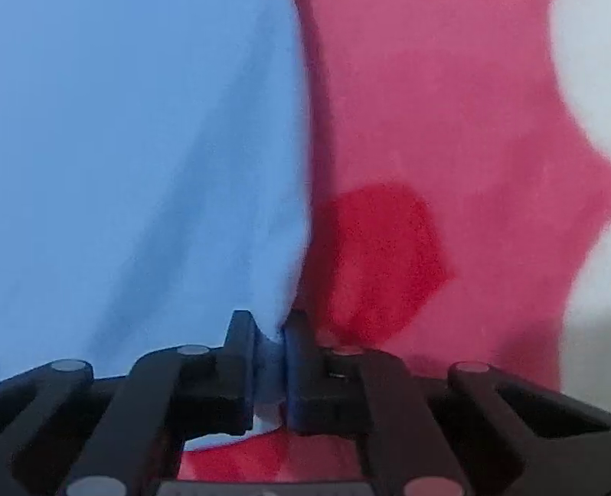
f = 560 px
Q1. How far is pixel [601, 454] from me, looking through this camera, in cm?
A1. 6.5 cm.

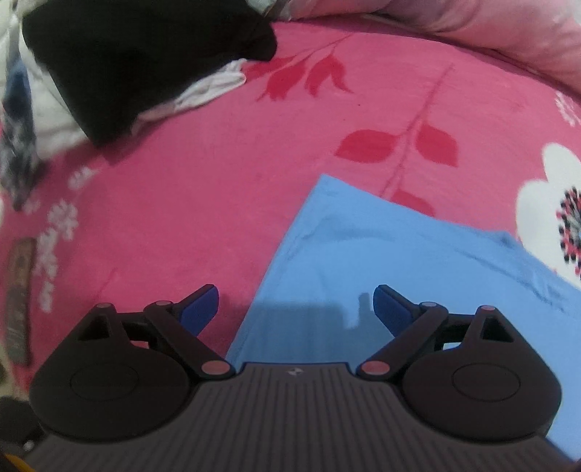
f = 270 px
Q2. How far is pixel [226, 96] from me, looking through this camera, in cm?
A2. 28.9 cm.

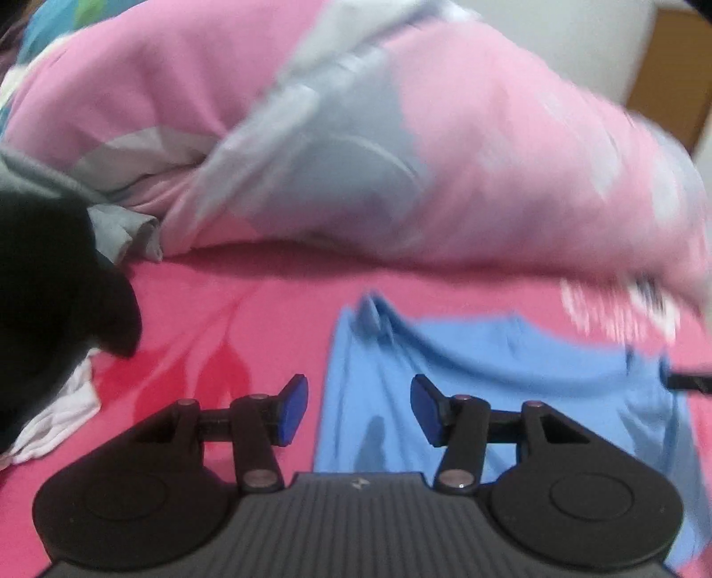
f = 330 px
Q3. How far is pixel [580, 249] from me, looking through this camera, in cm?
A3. 32.4 cm.

